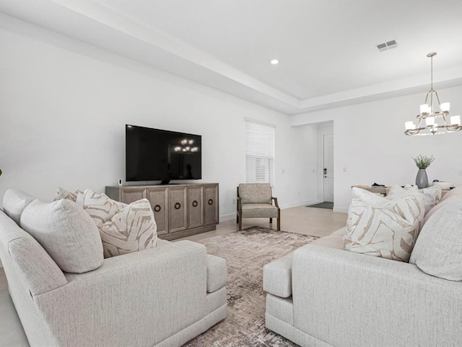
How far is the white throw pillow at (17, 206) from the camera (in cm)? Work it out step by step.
Endpoints: (26, 192), (9, 217)
True size ≈ 18.3 cm
Size in the image = √((26 - 9)² + (217 - 192)²) = 30 px
Focal length ≈ 240 px
Distance from the camera = focal length × true size / size in the image = 240 × 18.3 / 30 = 146.4 cm
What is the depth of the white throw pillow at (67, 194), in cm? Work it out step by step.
Endpoints: (56, 193), (77, 197)
True size ≈ 15.2 cm
Size in the image = √((77 - 56)² + (197 - 193)²) = 21 px
Distance from the camera = focal length × true size / size in the image = 240 × 15.2 / 21 = 173.7 cm
